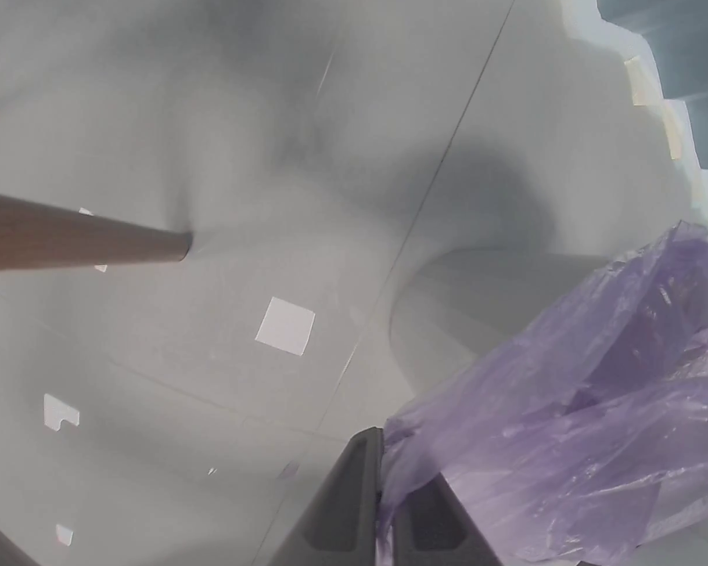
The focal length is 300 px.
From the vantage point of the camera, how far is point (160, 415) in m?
0.300

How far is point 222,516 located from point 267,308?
0.315 metres

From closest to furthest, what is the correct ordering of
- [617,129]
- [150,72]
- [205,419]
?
[150,72] < [205,419] < [617,129]

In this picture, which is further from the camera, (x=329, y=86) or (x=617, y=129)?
(x=617, y=129)

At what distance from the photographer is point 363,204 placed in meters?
0.308

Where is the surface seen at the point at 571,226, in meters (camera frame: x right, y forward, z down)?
(0.317, 0.371, -0.083)

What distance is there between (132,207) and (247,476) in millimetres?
339

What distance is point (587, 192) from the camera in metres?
0.369

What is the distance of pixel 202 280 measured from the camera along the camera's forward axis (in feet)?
0.945

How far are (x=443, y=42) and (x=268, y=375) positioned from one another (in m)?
0.437

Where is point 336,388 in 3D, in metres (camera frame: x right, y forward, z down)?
(-0.021, 0.338, 0.122)

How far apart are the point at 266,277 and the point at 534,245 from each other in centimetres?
33.9

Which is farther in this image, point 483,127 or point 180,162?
point 483,127

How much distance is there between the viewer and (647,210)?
411 millimetres

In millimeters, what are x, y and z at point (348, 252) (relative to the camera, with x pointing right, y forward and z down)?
(-6, 314, -31)

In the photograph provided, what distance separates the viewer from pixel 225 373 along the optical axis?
309 millimetres

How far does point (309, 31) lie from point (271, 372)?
14.62 inches

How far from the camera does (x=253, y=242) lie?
11.52 inches

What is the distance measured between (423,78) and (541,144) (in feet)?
0.613

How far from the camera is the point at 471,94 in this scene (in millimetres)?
308

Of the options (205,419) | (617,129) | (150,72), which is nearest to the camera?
(150,72)

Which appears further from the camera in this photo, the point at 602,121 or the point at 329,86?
the point at 602,121

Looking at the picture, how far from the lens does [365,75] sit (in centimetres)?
28.2
